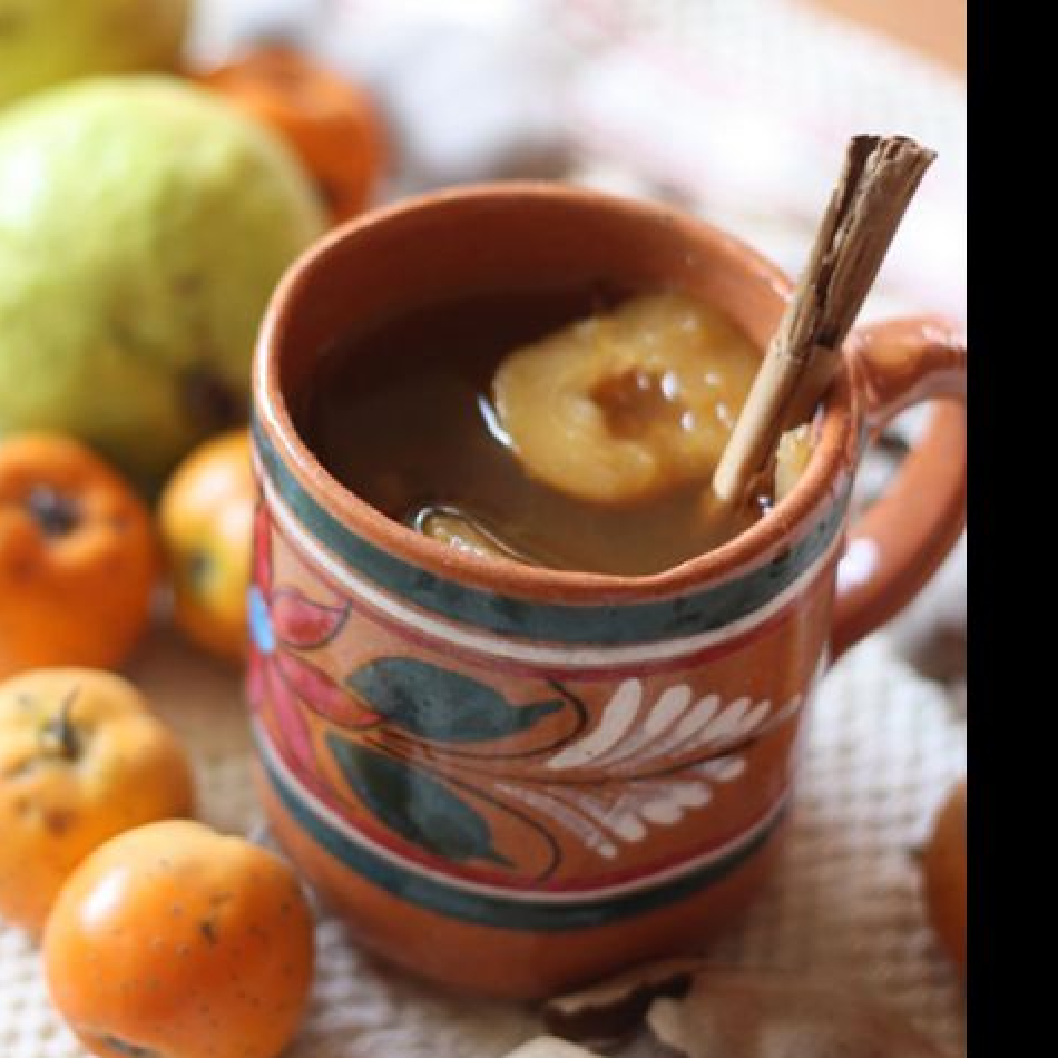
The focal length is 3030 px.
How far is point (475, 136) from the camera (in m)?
0.547
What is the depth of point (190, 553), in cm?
47.9
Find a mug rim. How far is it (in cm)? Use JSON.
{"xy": [506, 569], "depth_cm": 37.3}
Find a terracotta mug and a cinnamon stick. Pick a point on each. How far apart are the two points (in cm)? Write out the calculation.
Terracotta mug: at (562, 680), depth ≈ 38.0 cm
Cinnamon stick: at (825, 301), depth ≈ 37.8 cm
Gap across the image ≈ 5.7 cm
Depth gap = 38.0 - 37.8 = 0.2 cm
Total distance = √(gap across the image² + depth gap²) = √(5.7² + 0.2²) = 5.7 cm
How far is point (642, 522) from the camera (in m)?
0.400
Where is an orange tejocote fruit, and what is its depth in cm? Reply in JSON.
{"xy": [27, 562], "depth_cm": 46.6}
